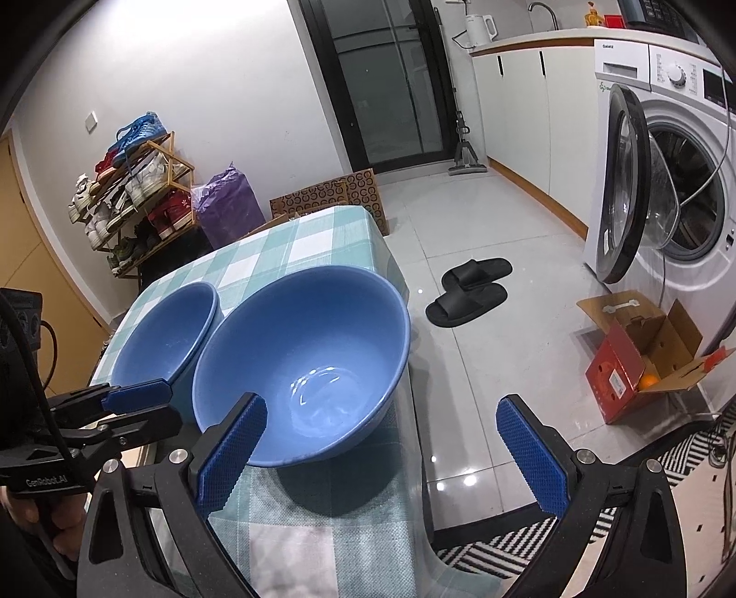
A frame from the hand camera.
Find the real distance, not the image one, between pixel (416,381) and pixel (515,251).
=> Around 26.7 in.
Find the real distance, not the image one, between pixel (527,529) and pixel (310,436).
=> Around 21.5 in.
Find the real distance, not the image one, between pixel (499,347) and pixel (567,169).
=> Around 33.4 in.
